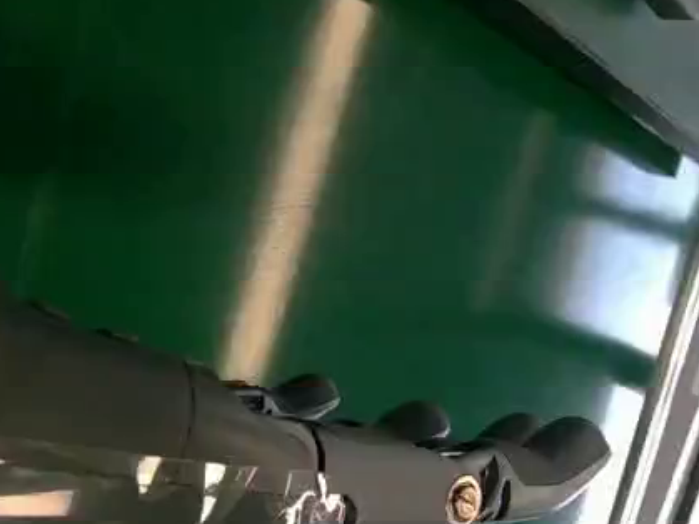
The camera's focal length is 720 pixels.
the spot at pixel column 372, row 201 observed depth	37.6 cm
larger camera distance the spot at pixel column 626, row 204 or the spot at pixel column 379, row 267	the spot at pixel column 626, row 204
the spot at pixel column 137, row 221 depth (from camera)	29.3 cm
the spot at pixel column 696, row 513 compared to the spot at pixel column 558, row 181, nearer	the spot at pixel column 558, row 181
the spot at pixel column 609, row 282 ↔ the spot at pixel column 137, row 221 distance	42.4 cm
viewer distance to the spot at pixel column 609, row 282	58.9 cm
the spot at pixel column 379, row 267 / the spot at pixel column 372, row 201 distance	4.0 cm
